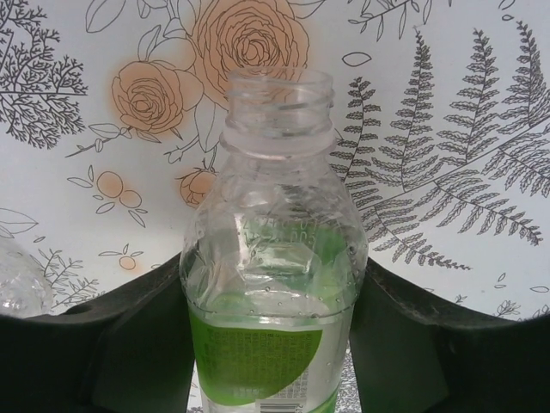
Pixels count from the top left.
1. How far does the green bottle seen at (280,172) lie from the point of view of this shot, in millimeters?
Roughly 116 millimeters.
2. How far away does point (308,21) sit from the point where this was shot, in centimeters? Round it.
Roughly 11 centimeters.
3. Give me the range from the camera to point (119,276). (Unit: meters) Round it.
Roughly 0.17 meters.
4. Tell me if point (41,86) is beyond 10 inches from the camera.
No.
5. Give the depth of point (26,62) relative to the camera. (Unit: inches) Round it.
Roughly 5 inches.
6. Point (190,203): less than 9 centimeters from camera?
No.
